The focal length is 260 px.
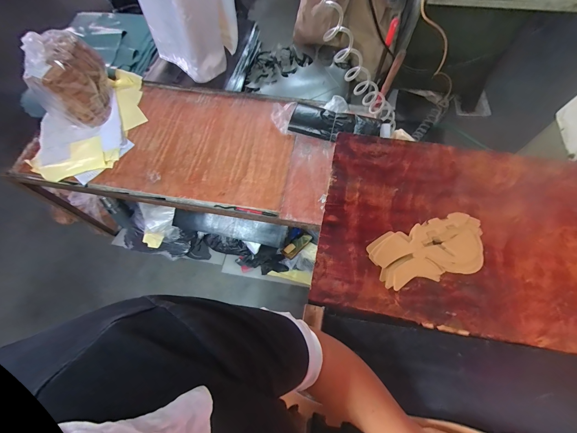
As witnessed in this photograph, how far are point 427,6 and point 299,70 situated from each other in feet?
2.639

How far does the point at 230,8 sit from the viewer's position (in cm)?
58.4

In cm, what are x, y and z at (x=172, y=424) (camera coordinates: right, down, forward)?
(-6.4, 11.4, 14.4)

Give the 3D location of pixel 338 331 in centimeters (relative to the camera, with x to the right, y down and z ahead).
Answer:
(8.8, 20.3, 46.6)

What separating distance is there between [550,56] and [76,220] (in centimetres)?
322.9

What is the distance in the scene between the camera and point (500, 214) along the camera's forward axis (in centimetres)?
55.4

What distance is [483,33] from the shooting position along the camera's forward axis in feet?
4.237

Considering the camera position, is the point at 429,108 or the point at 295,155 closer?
the point at 295,155

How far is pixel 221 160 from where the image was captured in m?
0.901

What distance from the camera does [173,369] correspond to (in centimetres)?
15.9

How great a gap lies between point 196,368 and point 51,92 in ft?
3.389

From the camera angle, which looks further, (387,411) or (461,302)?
(461,302)

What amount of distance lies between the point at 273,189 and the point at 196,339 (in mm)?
698

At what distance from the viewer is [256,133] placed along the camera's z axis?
962mm

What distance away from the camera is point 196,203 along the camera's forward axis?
0.841 meters

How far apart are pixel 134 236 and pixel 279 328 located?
127.1 cm

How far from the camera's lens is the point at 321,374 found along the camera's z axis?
0.317 m

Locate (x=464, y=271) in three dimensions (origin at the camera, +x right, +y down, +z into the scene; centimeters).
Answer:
(32.5, 10.2, 48.9)

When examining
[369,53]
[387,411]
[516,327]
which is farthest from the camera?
[369,53]

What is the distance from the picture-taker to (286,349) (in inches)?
12.13

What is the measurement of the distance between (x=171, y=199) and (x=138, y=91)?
53.2cm

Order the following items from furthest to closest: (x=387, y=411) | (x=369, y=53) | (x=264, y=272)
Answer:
1. (x=369, y=53)
2. (x=264, y=272)
3. (x=387, y=411)

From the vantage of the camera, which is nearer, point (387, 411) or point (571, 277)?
point (387, 411)
